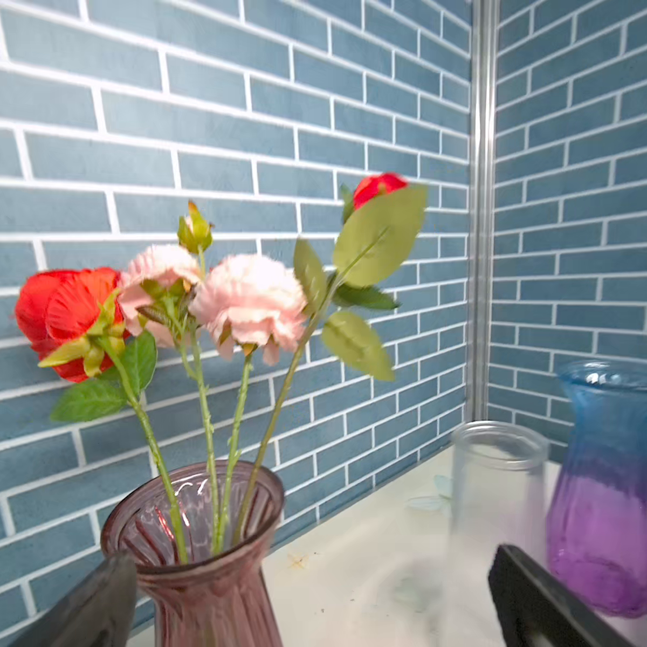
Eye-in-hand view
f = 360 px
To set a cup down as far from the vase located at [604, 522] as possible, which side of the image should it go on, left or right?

left

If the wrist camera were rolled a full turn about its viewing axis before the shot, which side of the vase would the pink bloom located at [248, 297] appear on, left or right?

left

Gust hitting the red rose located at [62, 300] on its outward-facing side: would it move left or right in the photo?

right

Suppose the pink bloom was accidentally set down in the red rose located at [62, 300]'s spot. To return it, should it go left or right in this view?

right

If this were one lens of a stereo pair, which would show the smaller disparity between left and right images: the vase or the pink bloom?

the vase

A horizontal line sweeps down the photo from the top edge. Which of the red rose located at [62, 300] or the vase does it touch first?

the red rose

